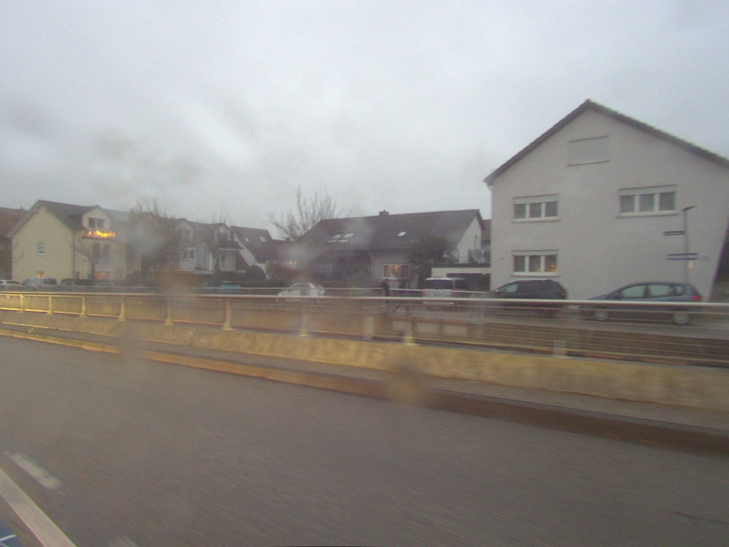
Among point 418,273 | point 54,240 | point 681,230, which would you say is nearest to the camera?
point 681,230

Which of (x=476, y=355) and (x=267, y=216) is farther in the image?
(x=267, y=216)

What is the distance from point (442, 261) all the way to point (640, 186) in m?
14.6

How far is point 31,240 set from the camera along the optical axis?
45649 millimetres

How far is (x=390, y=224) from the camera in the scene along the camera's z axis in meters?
44.2

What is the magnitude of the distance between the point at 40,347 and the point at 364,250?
31.4 metres

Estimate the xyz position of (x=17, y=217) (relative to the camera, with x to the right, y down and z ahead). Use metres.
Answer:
(-44.52, -6.99, 55.18)

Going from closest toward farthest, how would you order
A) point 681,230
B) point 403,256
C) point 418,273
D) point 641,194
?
point 681,230, point 641,194, point 418,273, point 403,256

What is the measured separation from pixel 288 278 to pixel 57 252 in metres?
27.2

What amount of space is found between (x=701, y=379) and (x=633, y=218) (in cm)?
1253

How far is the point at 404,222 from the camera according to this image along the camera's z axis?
143ft

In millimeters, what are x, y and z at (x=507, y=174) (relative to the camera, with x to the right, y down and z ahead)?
(7621, -5143, 24966)

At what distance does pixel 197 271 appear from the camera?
51038mm

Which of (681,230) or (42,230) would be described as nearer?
(681,230)

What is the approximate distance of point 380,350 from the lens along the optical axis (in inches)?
644

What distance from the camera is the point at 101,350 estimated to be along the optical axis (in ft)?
31.2

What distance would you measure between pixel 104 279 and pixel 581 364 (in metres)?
47.7

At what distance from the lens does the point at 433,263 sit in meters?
33.4

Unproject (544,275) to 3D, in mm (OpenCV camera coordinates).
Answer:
(9175, 65, 24121)

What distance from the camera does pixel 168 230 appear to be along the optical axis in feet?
145

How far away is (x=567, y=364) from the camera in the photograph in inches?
518

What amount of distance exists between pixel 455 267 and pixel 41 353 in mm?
25473

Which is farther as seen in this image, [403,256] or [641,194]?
[403,256]
